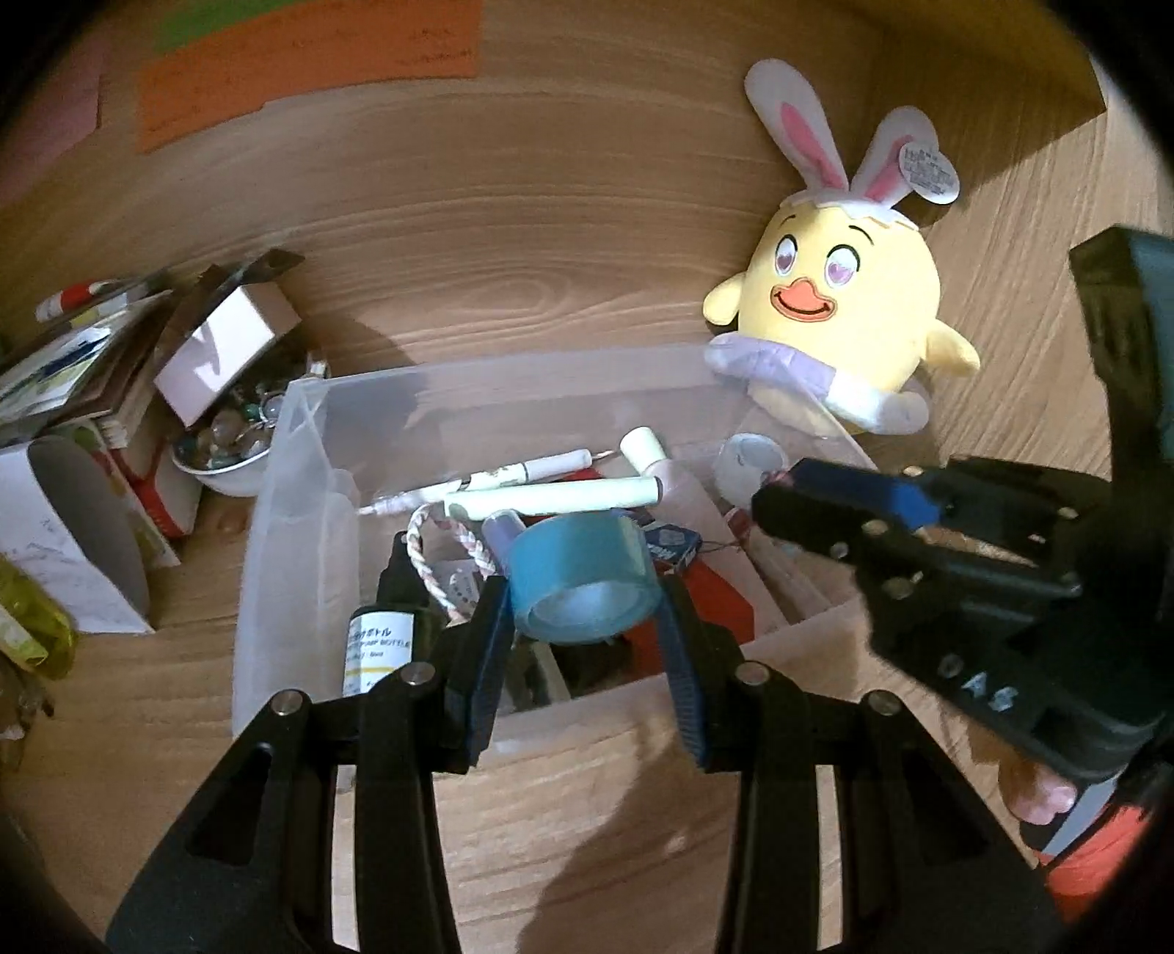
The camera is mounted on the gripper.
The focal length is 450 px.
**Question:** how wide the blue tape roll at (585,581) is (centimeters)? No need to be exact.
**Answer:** Approximately 3 centimeters.

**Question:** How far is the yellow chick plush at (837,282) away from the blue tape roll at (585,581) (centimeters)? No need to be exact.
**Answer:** Approximately 24 centimeters.

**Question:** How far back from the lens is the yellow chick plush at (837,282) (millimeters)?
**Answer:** Approximately 224 millimeters.

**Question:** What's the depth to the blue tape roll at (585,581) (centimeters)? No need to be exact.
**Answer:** Approximately 10 centimeters.

